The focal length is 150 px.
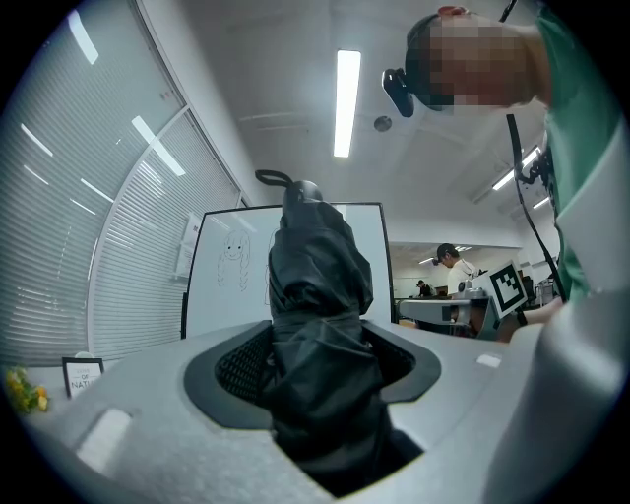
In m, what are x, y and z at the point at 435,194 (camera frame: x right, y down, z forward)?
(3.003, -1.387, 2.942)

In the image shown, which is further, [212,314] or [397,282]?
[397,282]

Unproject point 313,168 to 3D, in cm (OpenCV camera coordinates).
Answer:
(-1.3, -161.5, 271.6)

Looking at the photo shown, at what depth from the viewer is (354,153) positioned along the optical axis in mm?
2333

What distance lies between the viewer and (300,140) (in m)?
2.136

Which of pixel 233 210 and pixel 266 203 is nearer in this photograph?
pixel 233 210

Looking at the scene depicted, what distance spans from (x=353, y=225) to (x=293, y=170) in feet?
8.196

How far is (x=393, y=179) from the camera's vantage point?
9.200ft

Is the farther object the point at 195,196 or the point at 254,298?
the point at 195,196

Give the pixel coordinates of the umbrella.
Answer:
(317, 324)

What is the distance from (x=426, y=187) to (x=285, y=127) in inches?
128.02

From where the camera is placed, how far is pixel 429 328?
17.9 centimetres

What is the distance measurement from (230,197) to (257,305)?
1364mm

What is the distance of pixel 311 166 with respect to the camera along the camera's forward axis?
267.2 centimetres

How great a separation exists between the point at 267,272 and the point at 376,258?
0.582 metres

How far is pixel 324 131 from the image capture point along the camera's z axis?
6.357 ft

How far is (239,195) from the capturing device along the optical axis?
167.9 cm

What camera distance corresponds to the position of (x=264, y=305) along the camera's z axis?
2.348 ft
